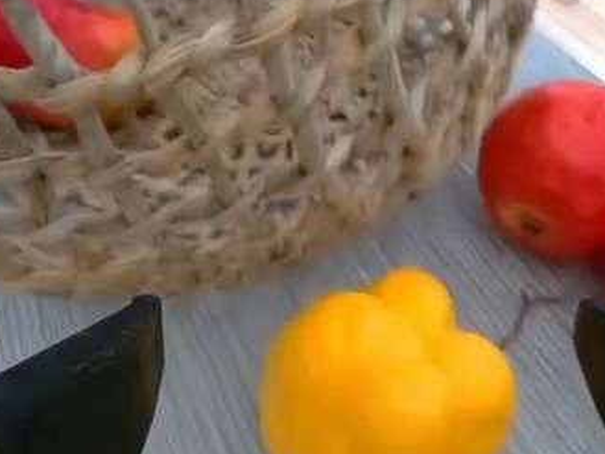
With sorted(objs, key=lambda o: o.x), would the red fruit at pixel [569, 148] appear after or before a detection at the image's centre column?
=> after
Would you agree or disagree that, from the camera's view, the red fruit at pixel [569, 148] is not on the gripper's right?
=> disagree
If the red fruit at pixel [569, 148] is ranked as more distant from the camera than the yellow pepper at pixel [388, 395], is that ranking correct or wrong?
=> correct
